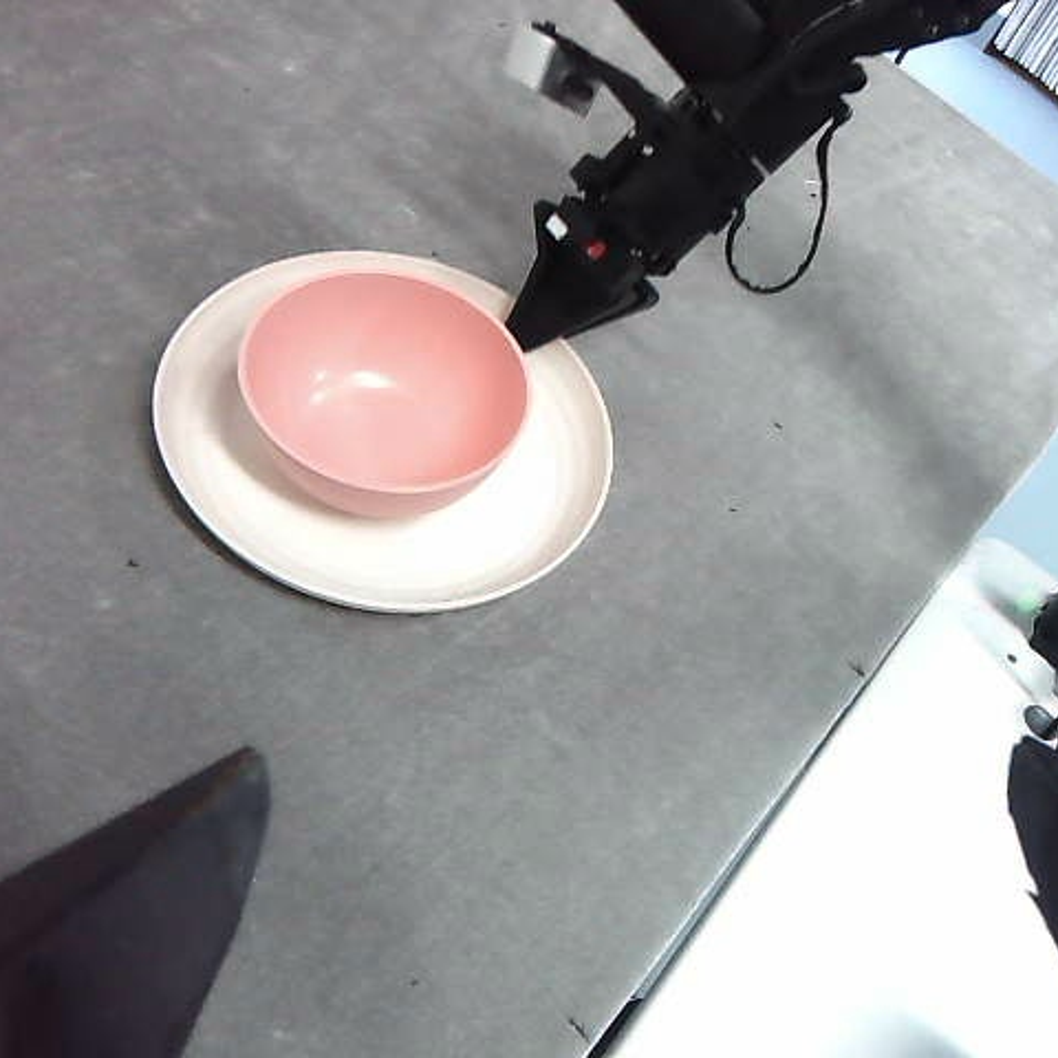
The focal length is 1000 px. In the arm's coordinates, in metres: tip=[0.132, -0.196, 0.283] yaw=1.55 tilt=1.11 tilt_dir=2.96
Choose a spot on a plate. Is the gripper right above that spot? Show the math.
Plate: pixel (474, 541)
Going straight down, the gripper lands: below the picture
Error right in the picture ≈ -0.003 m
Error up in the picture ≈ 0.239 m
Picture right, in the arm's axes = (cos(yaw), sin(yaw)) = (cos(1.55), sin(1.55)) = (0.021, 1.000)
Picture up, in the arm's axes = (-sin(yaw), cos(yaw)) = (-1.000, 0.021)
Move = error right × picture right + error up × picture up = -0.003 × (0.021, 1.000) + 0.239 × (-1.000, 0.021) = (-0.239, 0.002) m
New position = tip + move = (0.132, -0.196) + (-0.239, 0.002) = (-0.107, -0.194) m
Distance to move = √((-0.239)² + 0.002²) = 0.239 m
Lined up (within 0.02 m)? 0.239 ≥ 0.02, so no
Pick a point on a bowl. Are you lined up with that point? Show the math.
Bowl: pixel (386, 395)
Going straight down, the gripper lands: below the picture
Error right in the picture ≈ -0.055 m
Error up in the picture ≈ 0.309 m
Picture right, in the arm's axes = (cos(yaw), sin(yaw)) = (cos(1.55), sin(1.55)) = (0.021, 1.000)
Picture up, in the arm's axes = (-sin(yaw), cos(yaw)) = (-1.000, 0.021)
Move = error right × picture right + error up × picture up = -0.055 × (0.021, 1.000) + 0.309 × (-1.000, 0.021) = (-0.310, -0.049) m
New position = tip + move = (0.132, -0.196) + (-0.310, -0.049) = (-0.178, -0.245) m
Distance to move = √((-0.310)² + (-0.049)²) = 0.314 m
Lined up (within 0.02 m)? 0.314 ≥ 0.02, so no
